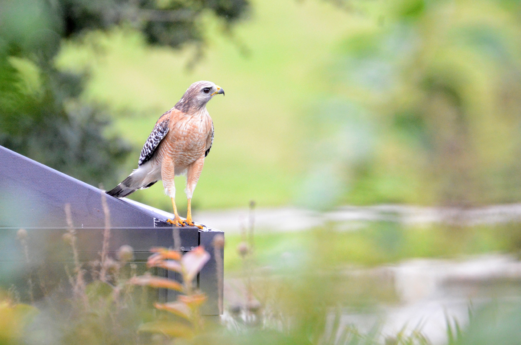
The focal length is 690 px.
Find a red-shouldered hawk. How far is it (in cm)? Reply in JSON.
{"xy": [175, 148], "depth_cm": 167.2}
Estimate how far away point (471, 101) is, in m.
0.777
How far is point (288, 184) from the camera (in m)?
0.787
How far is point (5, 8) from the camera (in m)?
0.907
